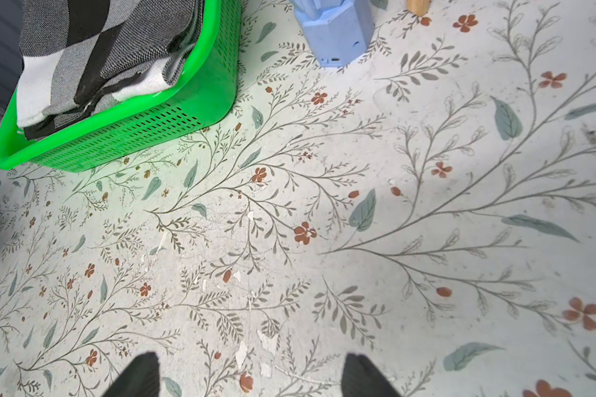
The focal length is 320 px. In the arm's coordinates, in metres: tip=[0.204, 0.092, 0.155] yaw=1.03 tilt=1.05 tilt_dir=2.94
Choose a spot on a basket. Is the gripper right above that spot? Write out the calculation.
Basket: at (113, 138)
Where the gripper would land: (374, 374)
Error right in the image ~ -0.255 m
Error up in the image ~ 0.234 m
Image right, in the arm's axes = (cos(yaw), sin(yaw)) = (cos(1.03), sin(1.03)) = (0.515, 0.857)
Image up, in the arm's axes = (-sin(yaw), cos(yaw)) = (-0.857, 0.515)
Move = error right * image right + error up * image up = -0.255 * (0.515, 0.857) + 0.234 * (-0.857, 0.515) = (-0.332, -0.098) m
New position = tip + move = (0.204, 0.092) + (-0.332, -0.098) = (-0.128, -0.006) m
Length of the move = sqrt((-0.332)**2 + (-0.098)**2) = 0.346 m
Lined up (within 0.02 m)? 0.346 >= 0.02, so no
